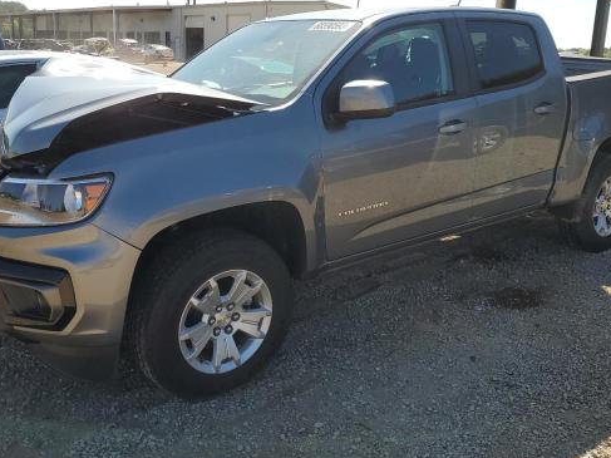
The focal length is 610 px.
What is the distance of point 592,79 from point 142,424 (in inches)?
160

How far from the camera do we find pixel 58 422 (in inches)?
112

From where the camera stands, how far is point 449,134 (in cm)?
369

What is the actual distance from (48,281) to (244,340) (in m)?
1.05

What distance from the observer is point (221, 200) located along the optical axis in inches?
109

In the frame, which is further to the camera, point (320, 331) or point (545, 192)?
point (545, 192)

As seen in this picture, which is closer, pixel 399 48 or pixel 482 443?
pixel 482 443

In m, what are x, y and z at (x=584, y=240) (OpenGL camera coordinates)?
(2.32, -0.09, -5.12)

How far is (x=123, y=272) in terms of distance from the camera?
257 cm

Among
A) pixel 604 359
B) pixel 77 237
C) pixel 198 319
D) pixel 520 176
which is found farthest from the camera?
pixel 520 176

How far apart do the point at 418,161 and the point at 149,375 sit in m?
1.90

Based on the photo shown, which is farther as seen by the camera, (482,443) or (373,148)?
(373,148)

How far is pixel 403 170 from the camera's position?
3.49m

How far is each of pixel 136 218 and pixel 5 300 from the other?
0.69 m

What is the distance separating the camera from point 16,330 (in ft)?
8.70

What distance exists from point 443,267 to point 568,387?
1.73 m

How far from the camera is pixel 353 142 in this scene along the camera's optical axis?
322 centimetres

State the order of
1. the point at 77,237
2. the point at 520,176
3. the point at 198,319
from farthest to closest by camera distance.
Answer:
the point at 520,176
the point at 198,319
the point at 77,237

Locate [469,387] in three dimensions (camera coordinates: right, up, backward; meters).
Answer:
(0.85, -0.82, -3.21)

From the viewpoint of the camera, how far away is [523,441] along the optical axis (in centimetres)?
278

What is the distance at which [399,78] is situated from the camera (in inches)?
140

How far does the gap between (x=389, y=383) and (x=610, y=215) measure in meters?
3.10

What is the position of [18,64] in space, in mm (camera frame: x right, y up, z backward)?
(-2730, 1562, -5670)
